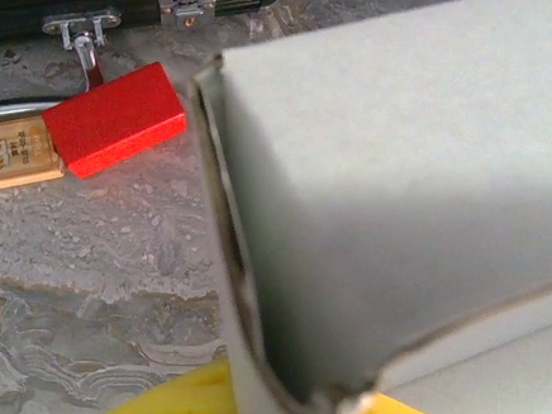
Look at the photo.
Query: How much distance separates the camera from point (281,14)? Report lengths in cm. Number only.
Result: 27.6
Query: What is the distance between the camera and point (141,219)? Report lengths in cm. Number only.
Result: 25.0
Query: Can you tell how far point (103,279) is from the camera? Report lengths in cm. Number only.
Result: 24.4
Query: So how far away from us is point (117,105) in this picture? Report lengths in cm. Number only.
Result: 22.5
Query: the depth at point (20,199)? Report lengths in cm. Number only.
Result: 24.2
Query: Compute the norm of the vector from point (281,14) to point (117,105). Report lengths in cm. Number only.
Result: 11.0
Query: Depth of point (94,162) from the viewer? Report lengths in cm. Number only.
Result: 23.0
